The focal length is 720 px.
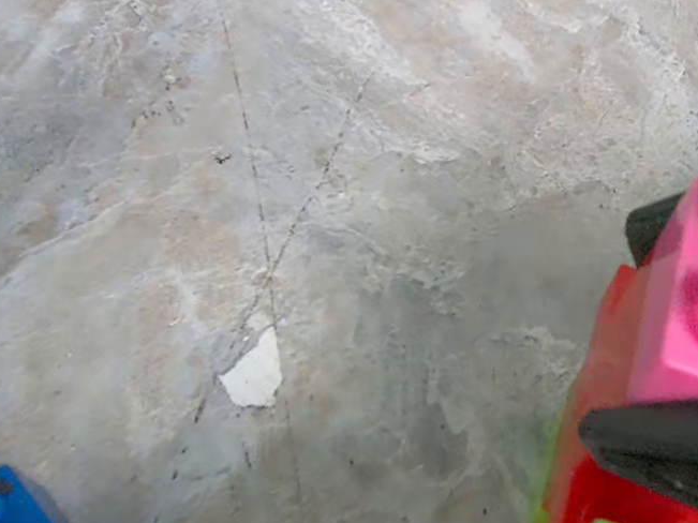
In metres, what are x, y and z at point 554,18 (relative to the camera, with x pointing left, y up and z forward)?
(-0.077, 0.087, 0.263)

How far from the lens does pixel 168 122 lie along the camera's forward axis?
0.820ft

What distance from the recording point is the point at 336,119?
0.812 ft

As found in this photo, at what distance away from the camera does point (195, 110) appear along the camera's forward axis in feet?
0.823

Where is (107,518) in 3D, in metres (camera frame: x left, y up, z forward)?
(0.051, -0.056, 0.199)

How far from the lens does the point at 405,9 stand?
0.267m

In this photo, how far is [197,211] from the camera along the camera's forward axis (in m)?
0.235

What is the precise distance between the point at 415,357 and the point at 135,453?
0.229 ft

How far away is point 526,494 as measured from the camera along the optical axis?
0.189m

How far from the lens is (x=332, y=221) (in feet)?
0.758

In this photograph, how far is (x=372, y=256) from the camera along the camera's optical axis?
225 millimetres

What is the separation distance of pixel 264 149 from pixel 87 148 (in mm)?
48

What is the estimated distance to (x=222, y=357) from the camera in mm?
215

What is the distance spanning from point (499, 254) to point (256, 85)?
0.095 metres

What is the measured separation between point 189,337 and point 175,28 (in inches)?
4.10

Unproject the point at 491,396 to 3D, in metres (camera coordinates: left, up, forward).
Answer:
(-0.040, -0.036, 0.203)
